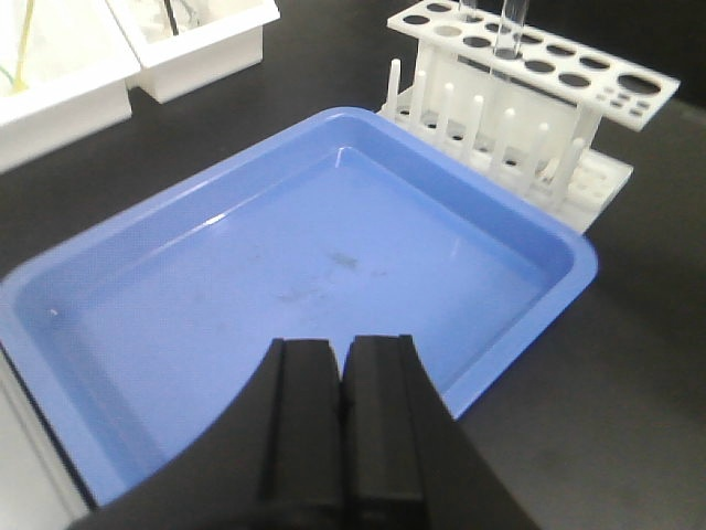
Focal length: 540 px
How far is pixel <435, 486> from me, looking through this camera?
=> Around 2.8in.
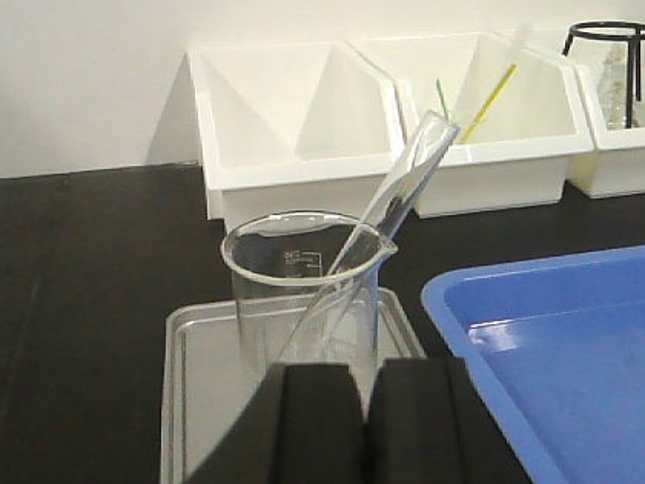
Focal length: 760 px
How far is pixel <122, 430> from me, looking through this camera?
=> Around 15.6in.
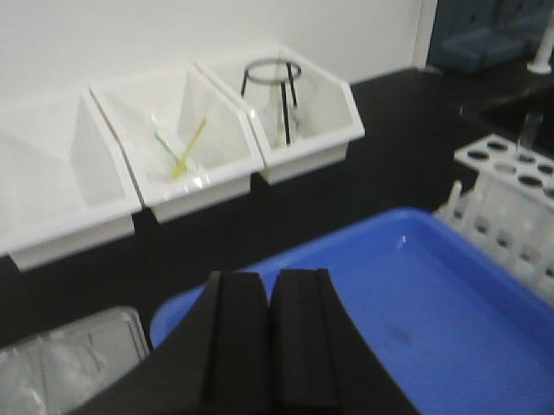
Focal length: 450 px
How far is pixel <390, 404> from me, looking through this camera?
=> Around 2.9in.
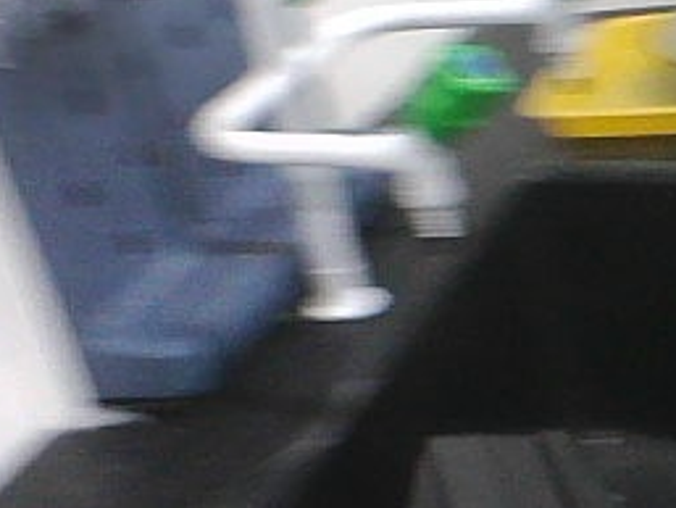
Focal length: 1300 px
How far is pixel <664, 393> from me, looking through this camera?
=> Around 43.0in.
